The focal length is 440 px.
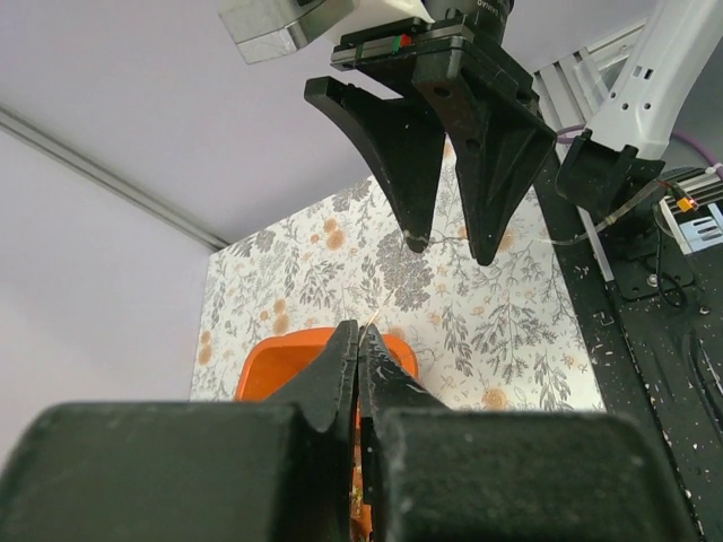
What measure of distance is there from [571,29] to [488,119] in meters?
0.582

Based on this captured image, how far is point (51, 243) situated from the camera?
72.2 cm

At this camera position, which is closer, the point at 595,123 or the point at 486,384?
the point at 595,123

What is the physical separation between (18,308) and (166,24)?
1.543 ft

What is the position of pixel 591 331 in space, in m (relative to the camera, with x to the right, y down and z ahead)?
(0.270, 0.066, 0.517)

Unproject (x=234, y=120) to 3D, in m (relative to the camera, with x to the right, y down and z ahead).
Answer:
(-0.220, -0.265, 0.748)

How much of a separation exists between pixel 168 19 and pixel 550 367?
67.5cm

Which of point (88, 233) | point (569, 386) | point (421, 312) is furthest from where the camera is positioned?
point (88, 233)

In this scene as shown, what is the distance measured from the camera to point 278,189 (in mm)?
896

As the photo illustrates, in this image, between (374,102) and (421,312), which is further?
(421,312)

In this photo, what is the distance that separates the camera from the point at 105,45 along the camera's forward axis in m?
0.626

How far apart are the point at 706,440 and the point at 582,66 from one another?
530 mm

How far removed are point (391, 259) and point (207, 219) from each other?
47.3 cm

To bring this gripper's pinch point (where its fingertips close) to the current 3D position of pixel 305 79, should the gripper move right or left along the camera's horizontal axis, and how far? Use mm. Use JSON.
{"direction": "left", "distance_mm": 88}

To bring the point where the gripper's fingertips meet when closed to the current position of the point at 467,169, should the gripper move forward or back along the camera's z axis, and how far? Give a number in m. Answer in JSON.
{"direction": "forward", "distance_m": 0.066}

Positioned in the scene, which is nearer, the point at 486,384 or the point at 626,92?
the point at 626,92

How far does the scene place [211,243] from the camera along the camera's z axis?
3.318ft

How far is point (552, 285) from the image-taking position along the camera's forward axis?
0.548 meters

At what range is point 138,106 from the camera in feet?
2.346

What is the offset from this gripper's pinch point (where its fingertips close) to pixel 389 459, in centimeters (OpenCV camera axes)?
(0.4, -0.3, -11.1)

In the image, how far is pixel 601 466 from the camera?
0.031m

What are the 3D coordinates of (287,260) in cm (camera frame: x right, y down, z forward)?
(-14.7, -2.9, 85.7)

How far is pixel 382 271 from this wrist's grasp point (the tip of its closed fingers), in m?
0.564

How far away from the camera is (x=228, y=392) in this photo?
0.795m

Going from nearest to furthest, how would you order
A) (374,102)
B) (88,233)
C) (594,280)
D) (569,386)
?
1. (374,102)
2. (569,386)
3. (594,280)
4. (88,233)

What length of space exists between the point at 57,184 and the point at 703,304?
37.58 inches

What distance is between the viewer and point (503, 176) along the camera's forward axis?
229 millimetres
